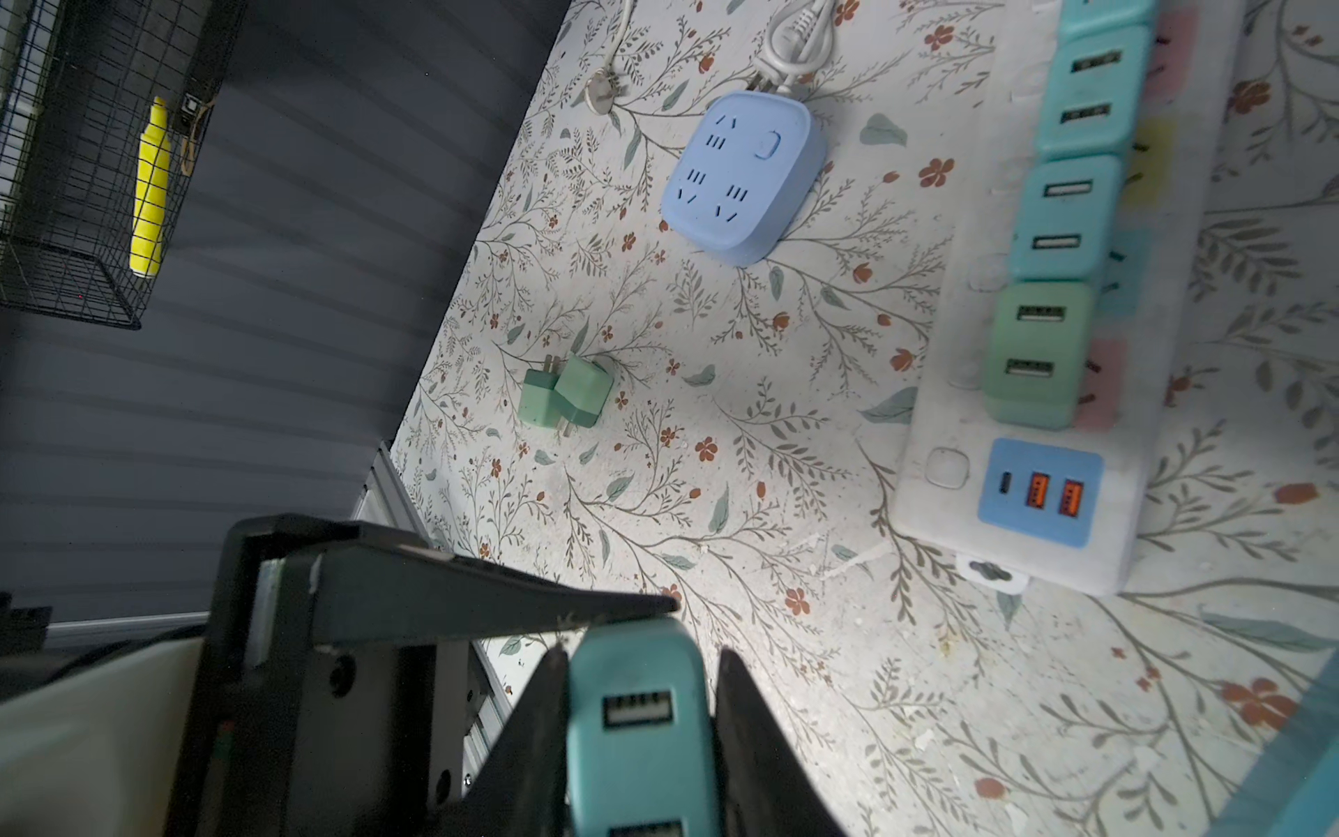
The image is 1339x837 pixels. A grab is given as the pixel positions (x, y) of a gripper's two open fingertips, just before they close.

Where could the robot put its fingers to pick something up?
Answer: [[578, 435], [589, 353]]

